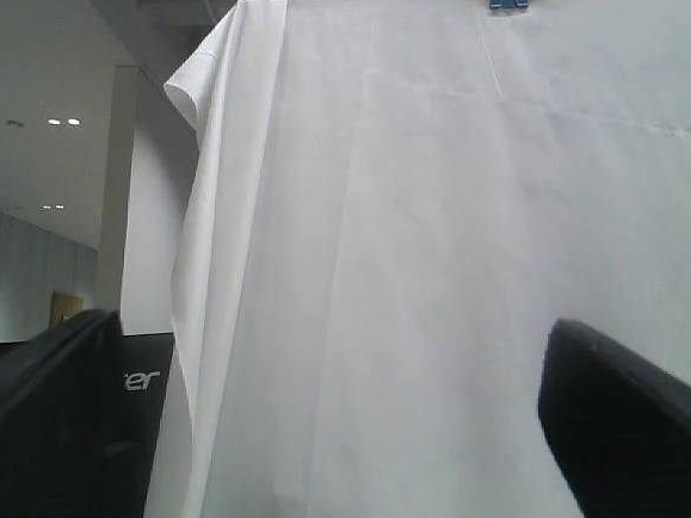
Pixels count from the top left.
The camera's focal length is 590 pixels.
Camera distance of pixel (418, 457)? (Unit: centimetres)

About 66.1 cm from the camera.

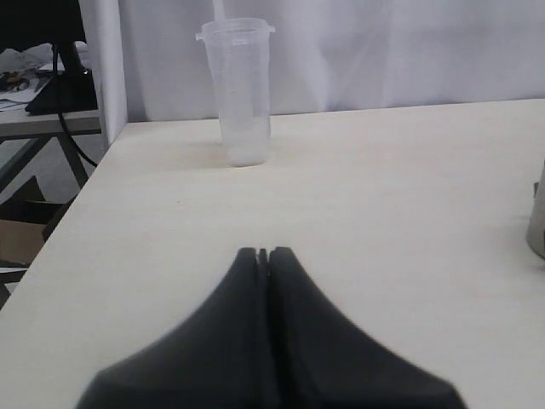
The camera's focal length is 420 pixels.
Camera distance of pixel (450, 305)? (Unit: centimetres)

About 33.8 cm from the camera.

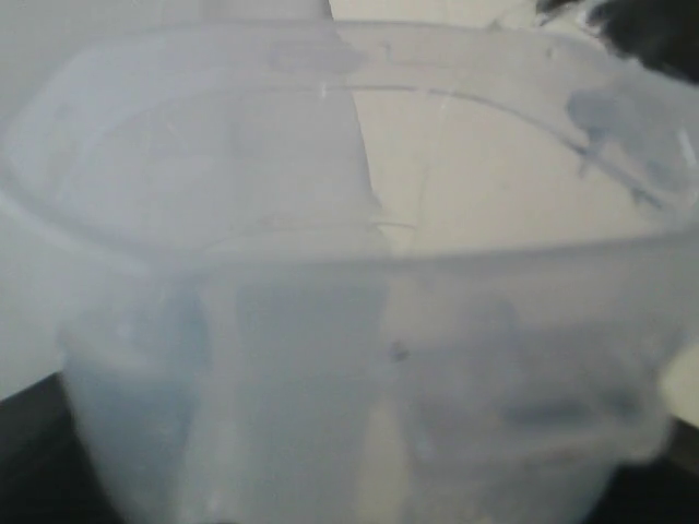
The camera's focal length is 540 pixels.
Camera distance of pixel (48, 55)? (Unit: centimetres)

About 42.8 cm from the camera.

